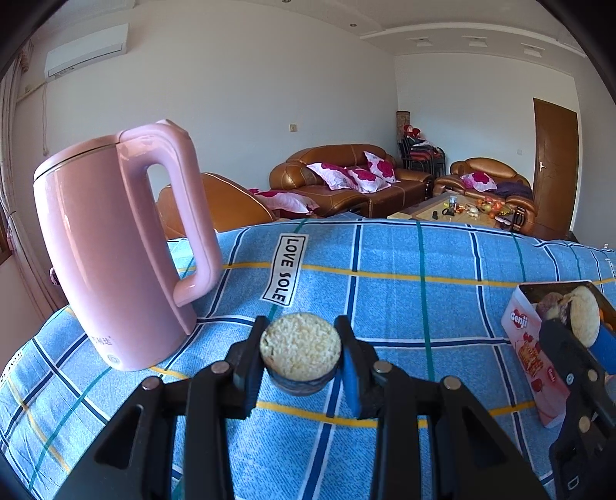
Question: What is the distance between the camera and the point at column 213, row 354? Give it in cm. Reply in plain English.
Answer: The distance from the camera to the point at column 213, row 354 is 19.8 centimeters.

Question: The blue plaid cloth at column 443, row 300 and the pink kettle at column 116, row 250: distance? Give it in cm. Reply in plain English.
Answer: The vector from the blue plaid cloth at column 443, row 300 to the pink kettle at column 116, row 250 has a length of 31.6 centimeters.

Question: So how far away from us is the blue plaid cloth at column 443, row 300 in this picture? Give it in cm. Reply in plain English.
Answer: The distance between the lens and the blue plaid cloth at column 443, row 300 is 21.9 centimeters.

